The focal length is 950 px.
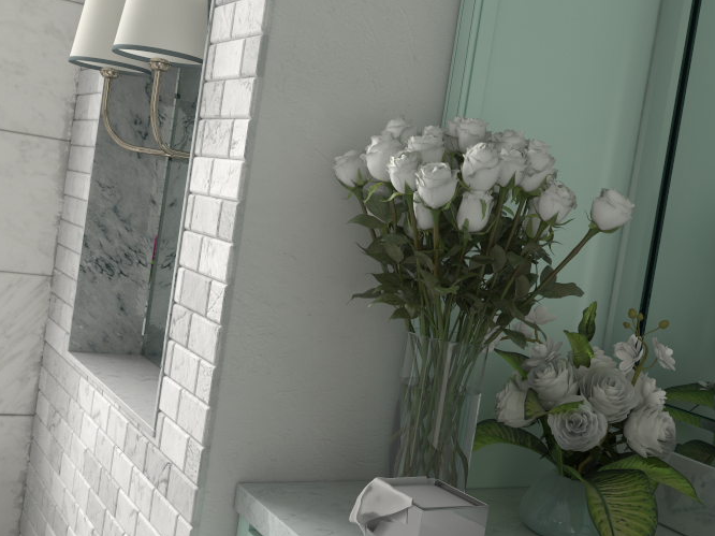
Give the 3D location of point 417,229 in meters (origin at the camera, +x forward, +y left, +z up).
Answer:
(1.36, -0.09, 0.06)

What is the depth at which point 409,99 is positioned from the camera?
1650mm

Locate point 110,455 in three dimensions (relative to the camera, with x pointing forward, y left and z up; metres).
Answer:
(1.97, 0.51, -0.39)

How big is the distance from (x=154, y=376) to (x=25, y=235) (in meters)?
0.62

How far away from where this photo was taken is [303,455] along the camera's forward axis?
1640 mm

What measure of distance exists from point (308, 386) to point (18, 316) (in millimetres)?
1240

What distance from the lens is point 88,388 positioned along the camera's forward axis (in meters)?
2.17

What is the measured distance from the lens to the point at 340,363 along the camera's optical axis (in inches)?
65.0

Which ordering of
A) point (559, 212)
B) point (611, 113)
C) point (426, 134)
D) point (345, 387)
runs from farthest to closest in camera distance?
point (611, 113)
point (345, 387)
point (426, 134)
point (559, 212)

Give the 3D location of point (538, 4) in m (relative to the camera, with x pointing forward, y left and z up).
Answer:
(1.69, -0.32, 0.47)

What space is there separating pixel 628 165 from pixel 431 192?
711mm

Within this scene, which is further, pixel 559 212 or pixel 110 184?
pixel 110 184

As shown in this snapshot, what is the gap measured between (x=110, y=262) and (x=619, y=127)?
50.1 inches

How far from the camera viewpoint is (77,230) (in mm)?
2395

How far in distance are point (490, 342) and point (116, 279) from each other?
48.2 inches

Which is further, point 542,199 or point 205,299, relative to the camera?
point 205,299

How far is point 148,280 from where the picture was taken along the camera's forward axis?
2.42m

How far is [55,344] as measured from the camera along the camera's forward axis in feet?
8.14

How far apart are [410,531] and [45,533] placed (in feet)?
4.71

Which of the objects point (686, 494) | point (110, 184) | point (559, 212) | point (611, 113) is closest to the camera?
point (559, 212)

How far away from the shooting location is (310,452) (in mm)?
1646

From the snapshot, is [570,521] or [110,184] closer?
[570,521]

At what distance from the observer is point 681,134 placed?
1769 millimetres
